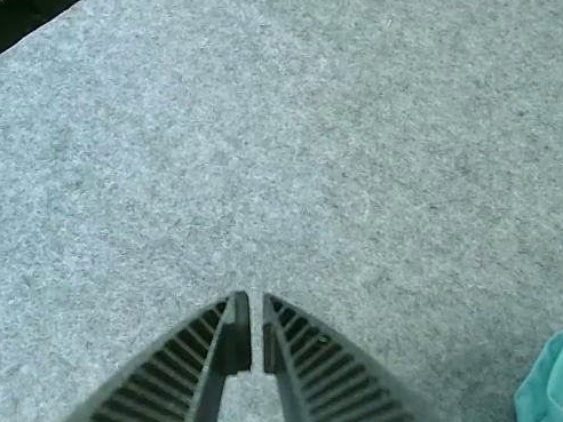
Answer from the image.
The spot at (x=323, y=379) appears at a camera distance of 4.0in.
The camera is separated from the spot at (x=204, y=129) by 14.1in.
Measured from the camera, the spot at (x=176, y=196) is 13.1in away.
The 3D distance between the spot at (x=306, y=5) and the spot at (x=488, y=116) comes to 6.5in.
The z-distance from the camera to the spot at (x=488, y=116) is 14.2in.
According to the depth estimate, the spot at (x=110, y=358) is 11.3in from the camera.
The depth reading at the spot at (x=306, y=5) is 16.2in.
